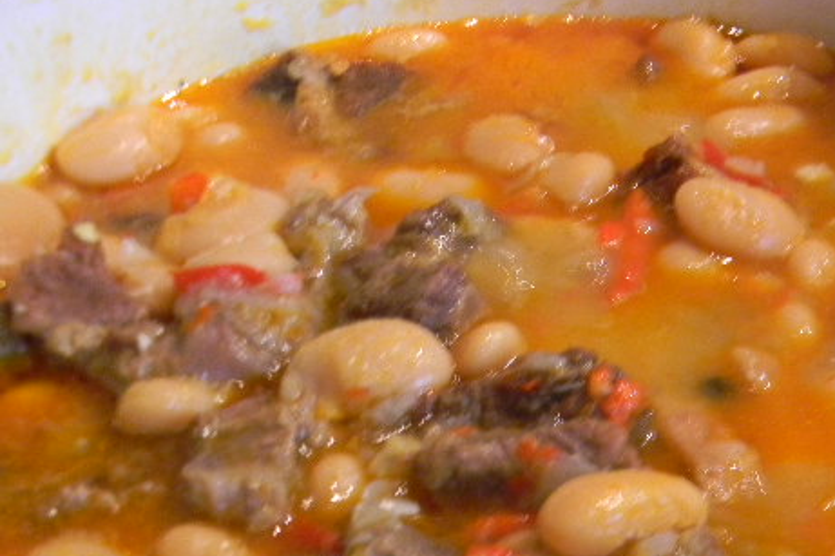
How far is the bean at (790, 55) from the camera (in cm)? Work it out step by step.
Edge pixels: (735, 46), (833, 59)
Real span: about 2.3 cm
Span in the image = sqrt((833 - 735)^2 + (59 - 46)^2) = 99 px
Focal length: about 1870 px
Depth = focal length * real span / span in the image = 1870 * 2.3 / 99 = 43.4 cm
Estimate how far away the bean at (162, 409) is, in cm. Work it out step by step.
Edge pixels: (116, 406), (222, 402)
Real span: about 1.9 cm
Span in the image = sqrt((222 - 116)^2 + (406 - 402)^2) = 106 px
Depth = focal length * real span / span in the image = 1870 * 1.9 / 106 = 33.5 cm
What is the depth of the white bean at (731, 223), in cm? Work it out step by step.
Edge pixels: (673, 200), (802, 238)
Real span: about 2.7 cm
Span in the image = sqrt((802 - 673)^2 + (238 - 200)^2) = 134 px
Depth = focal length * real span / span in the image = 1870 * 2.7 / 134 = 37.7 cm
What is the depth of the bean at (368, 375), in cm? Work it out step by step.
Edge pixels: (298, 348), (449, 380)
Real span: about 2.4 cm
Span in the image = sqrt((449 - 298)^2 + (380 - 348)^2) = 154 px
Depth = focal length * real span / span in the image = 1870 * 2.4 / 154 = 29.1 cm
